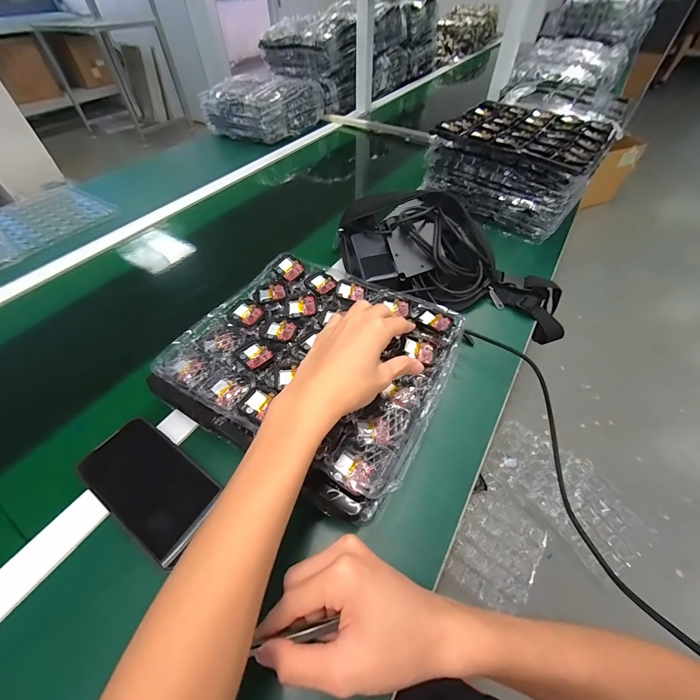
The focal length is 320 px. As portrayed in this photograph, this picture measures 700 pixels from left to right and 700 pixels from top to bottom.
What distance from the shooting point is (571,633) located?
0.867ft

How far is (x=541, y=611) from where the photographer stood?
0.821 metres

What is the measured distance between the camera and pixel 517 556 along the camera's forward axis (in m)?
0.896

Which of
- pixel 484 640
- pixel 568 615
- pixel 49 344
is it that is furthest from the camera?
pixel 49 344

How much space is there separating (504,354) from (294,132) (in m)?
0.952

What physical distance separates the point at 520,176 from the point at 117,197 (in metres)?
2.334

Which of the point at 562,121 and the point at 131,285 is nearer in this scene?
the point at 562,121

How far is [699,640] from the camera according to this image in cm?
76.8

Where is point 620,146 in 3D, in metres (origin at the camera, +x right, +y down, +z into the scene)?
(1.585, -1.195, 1.887)

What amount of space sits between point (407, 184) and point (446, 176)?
596 millimetres

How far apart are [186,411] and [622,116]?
1.139 m

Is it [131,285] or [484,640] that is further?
[131,285]

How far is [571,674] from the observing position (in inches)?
9.37

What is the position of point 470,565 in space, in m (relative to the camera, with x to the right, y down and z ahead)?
(0.332, 0.594, 0.887)

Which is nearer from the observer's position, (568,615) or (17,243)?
(17,243)

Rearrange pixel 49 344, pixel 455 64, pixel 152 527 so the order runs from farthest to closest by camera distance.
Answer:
1. pixel 455 64
2. pixel 49 344
3. pixel 152 527

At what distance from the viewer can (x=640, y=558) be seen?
0.884 metres

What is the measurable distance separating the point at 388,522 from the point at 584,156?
0.682 meters

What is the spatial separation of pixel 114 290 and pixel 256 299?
4.401ft

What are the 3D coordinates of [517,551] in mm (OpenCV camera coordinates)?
(470, 564, 903)

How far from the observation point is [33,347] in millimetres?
1096

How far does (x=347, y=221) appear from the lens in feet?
1.842

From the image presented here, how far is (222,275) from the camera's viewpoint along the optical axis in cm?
172.0
